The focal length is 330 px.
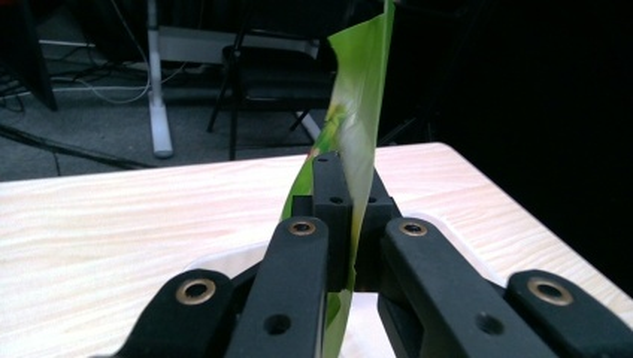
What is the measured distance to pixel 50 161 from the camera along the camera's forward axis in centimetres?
116.7

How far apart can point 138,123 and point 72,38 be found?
2.278 feet

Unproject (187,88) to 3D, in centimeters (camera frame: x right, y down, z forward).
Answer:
(-71.2, -49.9, 178.0)

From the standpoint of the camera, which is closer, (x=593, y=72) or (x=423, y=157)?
(x=423, y=157)

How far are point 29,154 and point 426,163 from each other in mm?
1383

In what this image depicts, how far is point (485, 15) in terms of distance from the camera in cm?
110.6

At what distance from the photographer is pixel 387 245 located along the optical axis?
2.95 inches

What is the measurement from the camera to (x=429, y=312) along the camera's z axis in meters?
0.056

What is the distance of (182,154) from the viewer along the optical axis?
136.3 cm

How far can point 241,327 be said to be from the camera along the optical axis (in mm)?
49

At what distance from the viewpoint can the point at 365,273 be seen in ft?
0.285

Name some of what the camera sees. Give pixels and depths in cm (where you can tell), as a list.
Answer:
- white desk leg [158, 90]: 145.7 cm
- table [112, 224]: 31.4 cm
- pouch [357, 127]
- chair [276, 67]: 120.5 cm

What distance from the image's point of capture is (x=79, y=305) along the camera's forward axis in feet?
0.830

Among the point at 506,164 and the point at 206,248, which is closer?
the point at 206,248

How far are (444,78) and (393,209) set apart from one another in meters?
1.327

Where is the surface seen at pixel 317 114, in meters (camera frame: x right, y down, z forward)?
(0.004, -0.370, 1.843)

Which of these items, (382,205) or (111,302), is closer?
(382,205)

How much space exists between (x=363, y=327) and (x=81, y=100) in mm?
1712
